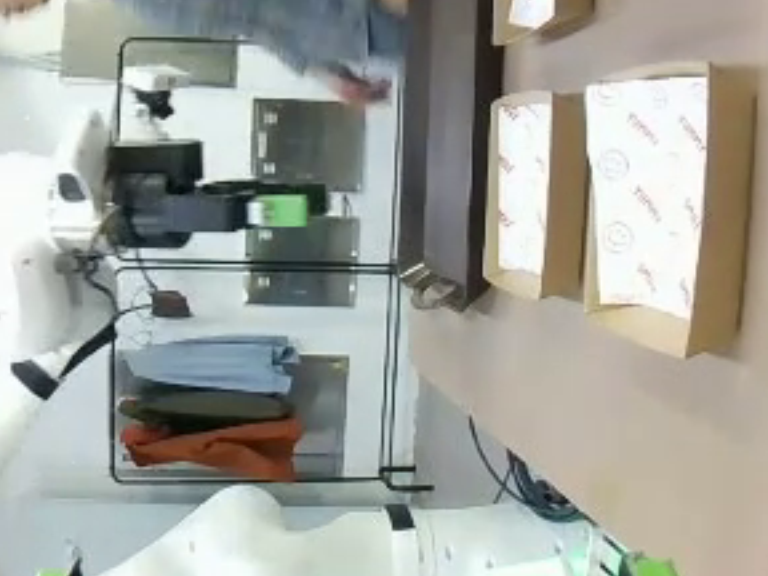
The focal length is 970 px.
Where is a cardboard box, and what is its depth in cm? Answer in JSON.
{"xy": [556, 276], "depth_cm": 64.5}
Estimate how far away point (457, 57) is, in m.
0.90
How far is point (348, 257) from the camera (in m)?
4.30
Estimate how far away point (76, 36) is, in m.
4.04
